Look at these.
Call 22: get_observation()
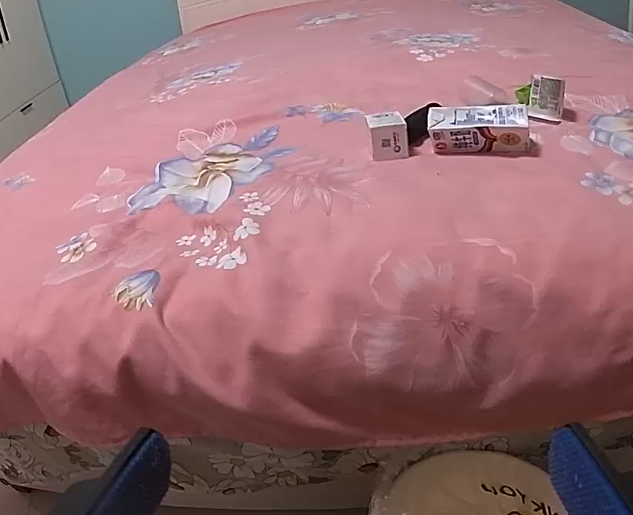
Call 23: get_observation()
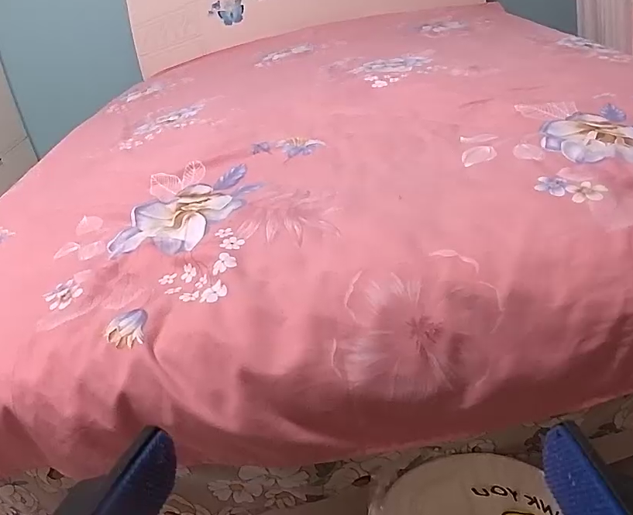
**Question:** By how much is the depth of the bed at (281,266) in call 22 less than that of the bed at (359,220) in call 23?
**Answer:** 8.7 centimeters.

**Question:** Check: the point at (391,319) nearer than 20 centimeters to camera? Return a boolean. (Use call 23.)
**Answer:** False

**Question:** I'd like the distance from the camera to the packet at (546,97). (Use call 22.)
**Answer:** 57.6 centimeters.

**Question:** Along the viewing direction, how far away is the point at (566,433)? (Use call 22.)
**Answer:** 9.6 centimeters.

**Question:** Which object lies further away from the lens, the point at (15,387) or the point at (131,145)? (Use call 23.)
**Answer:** The point at (131,145).

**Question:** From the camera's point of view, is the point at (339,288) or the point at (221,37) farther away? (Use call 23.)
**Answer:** The point at (221,37).

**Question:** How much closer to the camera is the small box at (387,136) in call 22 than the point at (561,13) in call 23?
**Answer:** 153.7 centimeters.

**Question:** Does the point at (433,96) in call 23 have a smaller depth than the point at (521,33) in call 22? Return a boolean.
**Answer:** True

